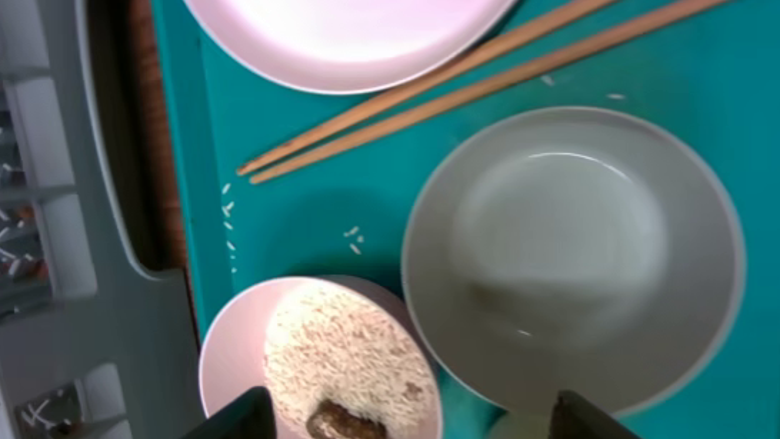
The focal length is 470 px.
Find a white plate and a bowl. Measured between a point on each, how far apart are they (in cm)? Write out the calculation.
White plate: pixel (333, 40), depth ≈ 21.5 cm
Bowl: pixel (575, 253), depth ≈ 21.0 cm
Gap in the image plane ≈ 14.8 cm
Depth gap = 21.5 − 21.0 = 0.5 cm
Straight-line distance = √(gap in the image plane² + depth gap²) = √(14.8² + 0.5²) = 14.8 cm
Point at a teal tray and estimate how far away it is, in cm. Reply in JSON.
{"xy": [749, 76], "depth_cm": 18.4}
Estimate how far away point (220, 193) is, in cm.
25.4
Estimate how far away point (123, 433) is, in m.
0.233
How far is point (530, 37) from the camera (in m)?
0.197
